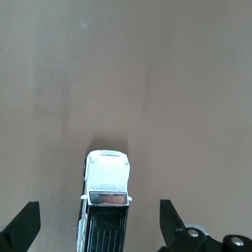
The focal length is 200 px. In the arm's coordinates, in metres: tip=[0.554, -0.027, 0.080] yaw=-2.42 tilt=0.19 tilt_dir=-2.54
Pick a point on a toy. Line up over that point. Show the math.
Toy: at (106, 204)
Where the gripper would land: (94, 180)
Error right in the picture ≈ 0.010 m
Error up in the picture ≈ -0.022 m
Picture right, in the arm's axes = (cos(yaw), sin(yaw)) = (cos(-2.42), sin(-2.42)) = (-0.751, -0.661)
Picture up, in the arm's axes = (-sin(yaw), cos(yaw)) = (0.661, -0.751)
Move = error right · picture right + error up · picture up = 0.010 · (-0.751, -0.661) + (-0.022) · (0.661, -0.751) = (-0.022, 0.010) m
Goal = tip + move = (0.554, -0.027) + (-0.022, 0.010) = (0.532, -0.017) m
Distance to move = √((-0.022)² + 0.010²) = 0.024 m
Already lined up (within 0.02 m)? 0.024 ≥ 0.02, so no
